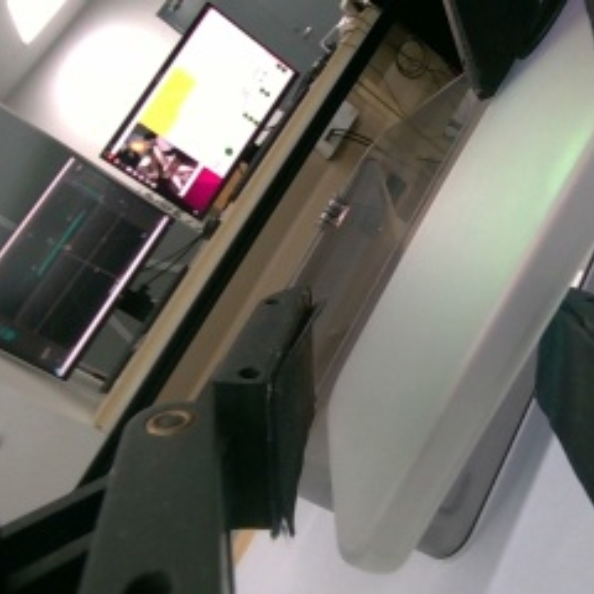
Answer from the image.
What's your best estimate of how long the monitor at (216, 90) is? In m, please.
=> Roughly 0.59 meters
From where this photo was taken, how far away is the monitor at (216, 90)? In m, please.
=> Roughly 1.74 meters
